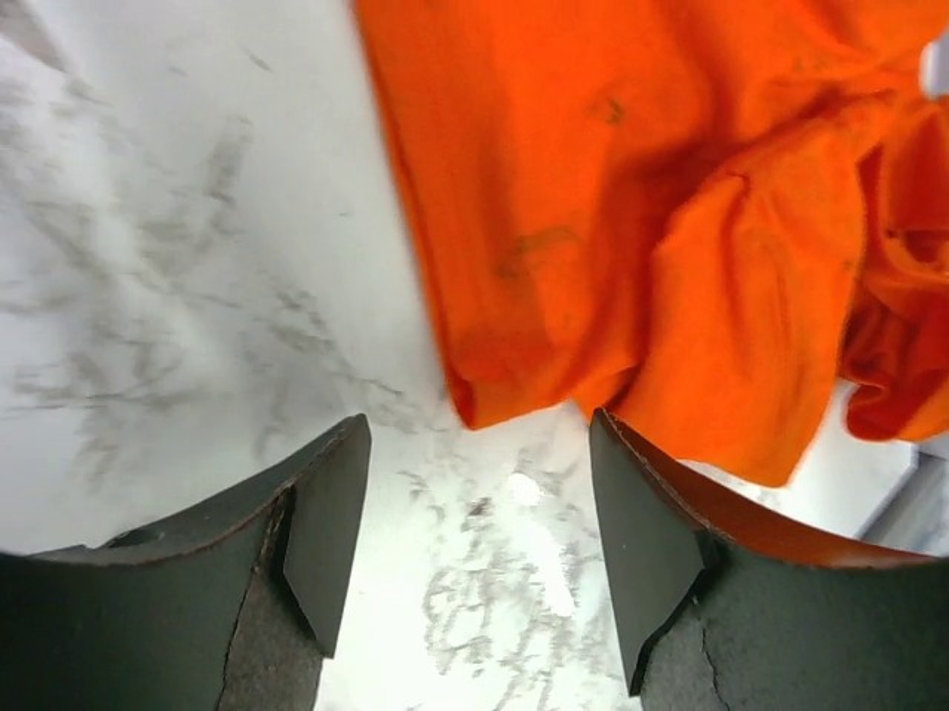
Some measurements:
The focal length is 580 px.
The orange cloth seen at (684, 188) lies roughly 10.8 centimetres from the fingertips.
